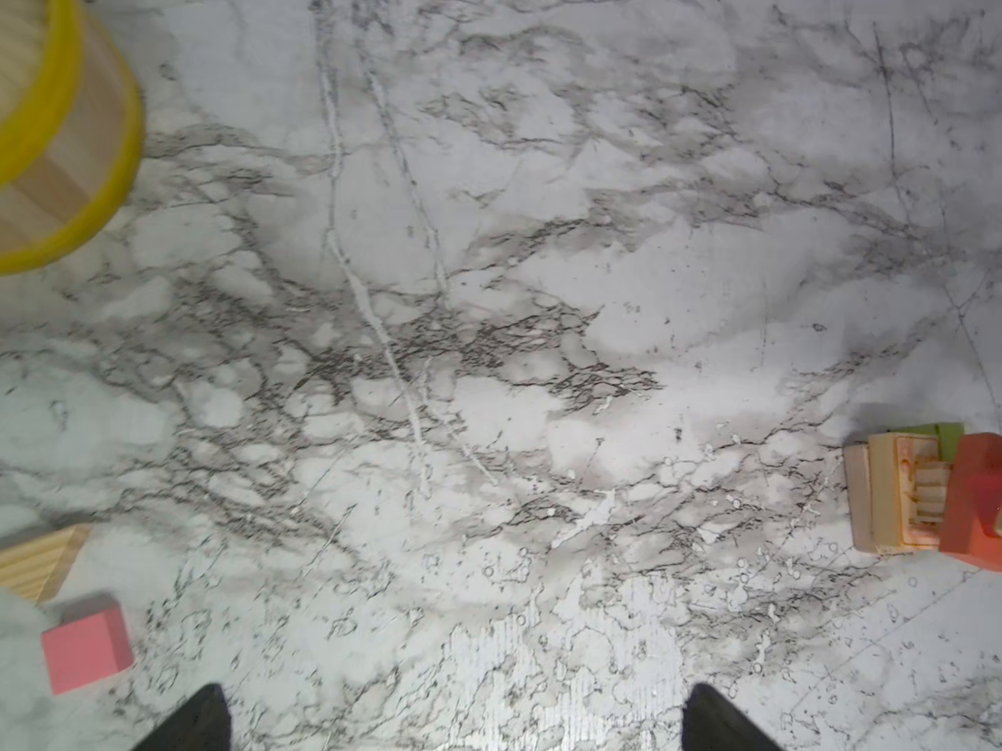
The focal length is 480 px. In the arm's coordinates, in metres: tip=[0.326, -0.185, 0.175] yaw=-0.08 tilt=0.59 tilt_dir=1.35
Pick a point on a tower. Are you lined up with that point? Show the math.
Tower: pixel (982, 502)
Spot straight below the gripper: (418, 576)
Error right in the image ≈ 0.271 m
Error up in the image ≈ 0.038 m
Image right, in the arm's axes = (cos(yaw), sin(yaw)) = (cos(-0.08), sin(-0.08)) = (0.997, -0.080)
Image up, in the arm's axes = (-sin(yaw), cos(yaw)) = (0.080, 0.997)
Move = error right * image right + error up * image up = 0.271 * (0.997, -0.080) + 0.038 * (0.080, 0.997) = (0.273, 0.016) m
Goal = tip + move = (0.326, -0.185) + (0.273, 0.016) = (0.599, -0.169) m
Length of the move = sqrt(0.273^2 + 0.016^2) = 0.273 m
Lined up (within 0.02 m)? 0.273 >= 0.02, so no
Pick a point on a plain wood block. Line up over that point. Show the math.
Plain wood block: pixel (33, 563)
Spot straight below the gripper: (418, 576)
Error right in the image ≈ -0.189 m
Error up in the image ≈ 0.011 m
Image right, in the arm's axes = (cos(yaw), sin(yaw)) = (cos(-0.08), sin(-0.08)) = (0.997, -0.080)
Image up, in the arm's axes = (-sin(yaw), cos(yaw)) = (0.080, 0.997)
Move = error right * image right + error up * image up = -0.189 * (0.997, -0.080) + 0.011 * (0.080, 0.997) = (-0.188, 0.026) m
Goal = tip + move = (0.326, -0.185) + (-0.188, 0.026) = (0.138, -0.159) m
Length of the move = sqrt((-0.188)^2 + 0.026^2) = 0.190 m
Already lined up (within 0.02 m)? 0.190 >= 0.02, so no
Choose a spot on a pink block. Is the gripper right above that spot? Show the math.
Pink block: pixel (87, 645)
Spot straight below the gripper: (418, 576)
Error right in the image ≈ -0.161 m
Error up in the image ≈ -0.026 m
Image right, in the arm's axes = (cos(yaw), sin(yaw)) = (cos(-0.08), sin(-0.08)) = (0.997, -0.080)
Image up, in the arm's axes = (-sin(yaw), cos(yaw)) = (0.080, 0.997)
Move = error right * image right + error up * image up = -0.161 * (0.997, -0.080) + (-0.026) * (0.080, 0.997) = (-0.163, -0.013) m
Goal = tip + move = (0.326, -0.185) + (-0.163, -0.013) = (0.163, -0.198) m
Length of the move = sqrt((-0.163)^2 + (-0.013)^2) = 0.164 m
Lined up (within 0.02 m)? 0.164 >= 0.02, so no
